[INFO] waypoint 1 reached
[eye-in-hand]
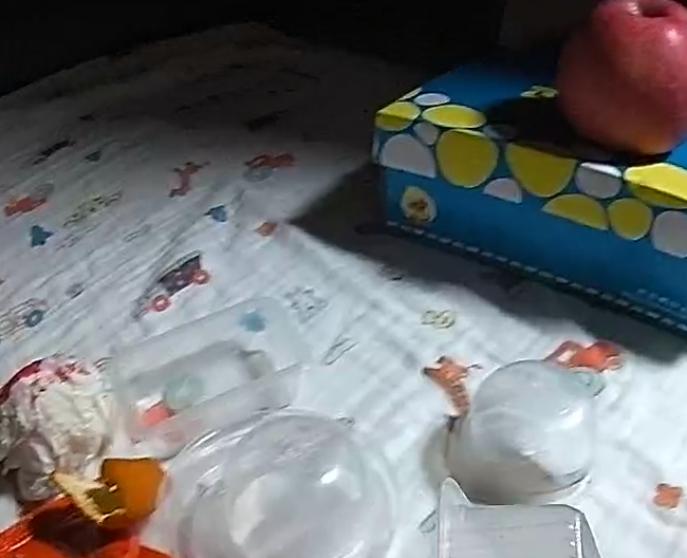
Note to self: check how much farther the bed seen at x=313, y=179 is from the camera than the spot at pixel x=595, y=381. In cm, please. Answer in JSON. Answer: {"result_cm": 17.3}
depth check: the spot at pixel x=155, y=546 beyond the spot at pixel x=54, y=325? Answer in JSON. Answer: {"result": false}
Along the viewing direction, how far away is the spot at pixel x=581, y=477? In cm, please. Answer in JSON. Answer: {"result_cm": 24.1}
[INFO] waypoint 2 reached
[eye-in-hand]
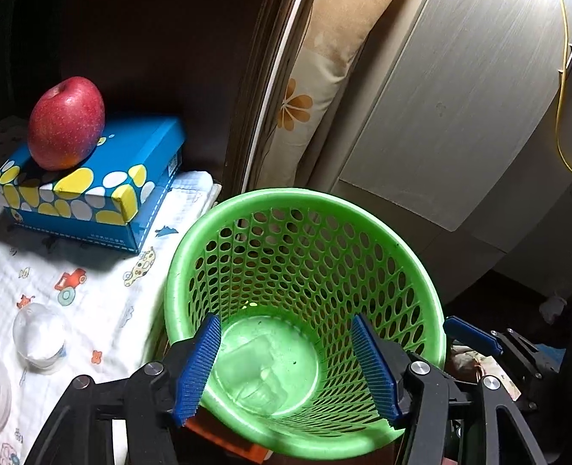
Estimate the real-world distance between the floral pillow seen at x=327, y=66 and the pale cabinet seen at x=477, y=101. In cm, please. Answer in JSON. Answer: {"result_cm": 32.0}
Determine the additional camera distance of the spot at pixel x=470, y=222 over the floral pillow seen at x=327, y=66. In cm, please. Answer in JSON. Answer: {"result_cm": 14.2}
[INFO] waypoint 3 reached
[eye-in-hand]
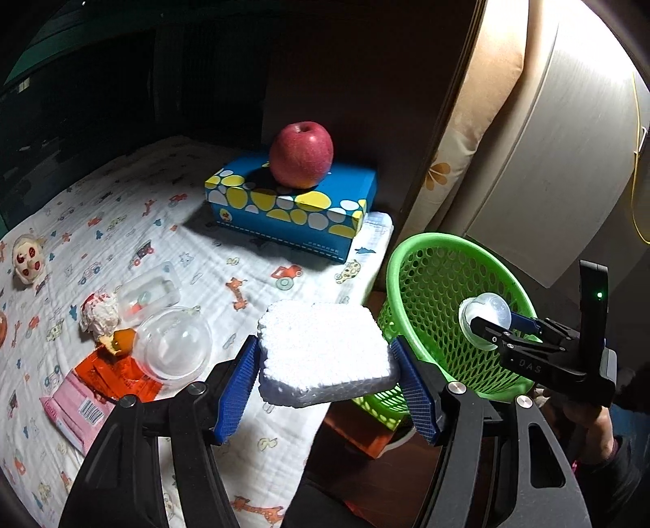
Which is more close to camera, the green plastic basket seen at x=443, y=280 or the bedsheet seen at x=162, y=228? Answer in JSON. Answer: {"result": "bedsheet"}
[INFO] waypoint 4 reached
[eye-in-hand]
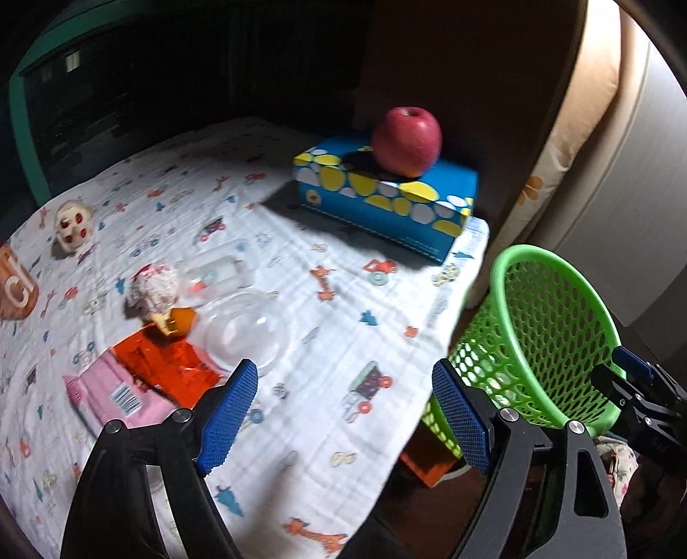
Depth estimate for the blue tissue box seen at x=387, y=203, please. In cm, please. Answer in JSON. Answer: {"result_cm": 28.1}
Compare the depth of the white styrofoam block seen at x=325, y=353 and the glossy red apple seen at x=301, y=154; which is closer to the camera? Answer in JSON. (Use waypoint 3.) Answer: {"result": "white styrofoam block"}
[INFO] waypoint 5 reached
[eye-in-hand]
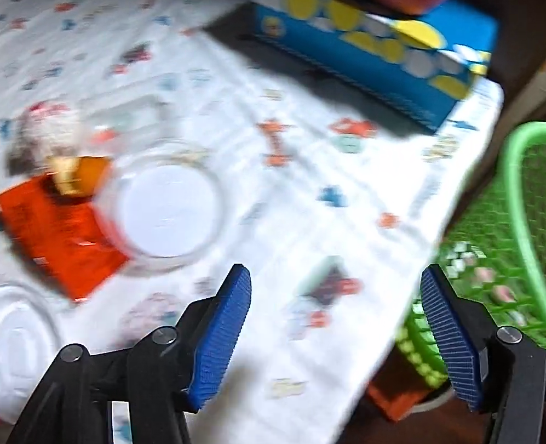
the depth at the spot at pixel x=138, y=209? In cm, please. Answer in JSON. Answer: {"result_cm": 22.5}
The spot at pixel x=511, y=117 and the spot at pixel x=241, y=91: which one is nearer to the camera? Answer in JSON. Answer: {"result": "spot at pixel x=241, y=91"}
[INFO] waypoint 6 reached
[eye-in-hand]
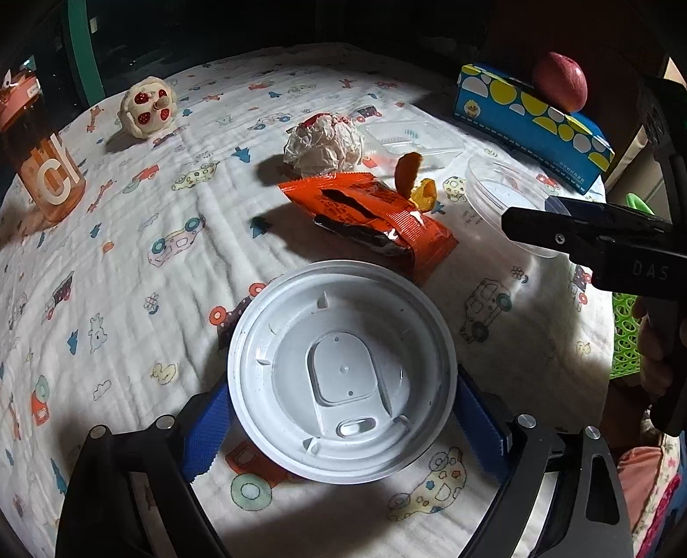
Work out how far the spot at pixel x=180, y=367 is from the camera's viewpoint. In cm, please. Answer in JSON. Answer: {"result_cm": 12.1}
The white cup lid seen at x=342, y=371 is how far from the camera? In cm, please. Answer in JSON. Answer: {"result_cm": 11.2}
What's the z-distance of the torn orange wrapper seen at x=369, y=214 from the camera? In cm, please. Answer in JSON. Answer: {"result_cm": 14.4}
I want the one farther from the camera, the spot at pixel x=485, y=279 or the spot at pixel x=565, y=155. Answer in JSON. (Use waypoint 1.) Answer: {"result": "spot at pixel x=485, y=279"}
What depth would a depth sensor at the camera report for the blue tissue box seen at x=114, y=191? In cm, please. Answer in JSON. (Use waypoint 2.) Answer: {"result_cm": 17.6}
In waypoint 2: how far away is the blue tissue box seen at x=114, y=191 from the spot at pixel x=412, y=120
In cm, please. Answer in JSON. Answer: {"result_cm": 50.8}
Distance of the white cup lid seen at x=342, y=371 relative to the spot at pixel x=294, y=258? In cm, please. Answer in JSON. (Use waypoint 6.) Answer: {"result_cm": 7.8}
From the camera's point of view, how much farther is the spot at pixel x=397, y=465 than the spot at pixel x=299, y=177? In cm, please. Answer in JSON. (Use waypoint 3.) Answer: {"result_cm": 35.0}
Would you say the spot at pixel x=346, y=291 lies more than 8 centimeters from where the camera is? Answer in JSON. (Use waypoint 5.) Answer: {"result": true}
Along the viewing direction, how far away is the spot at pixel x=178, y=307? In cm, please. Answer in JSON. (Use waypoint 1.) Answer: {"result_cm": 35.7}
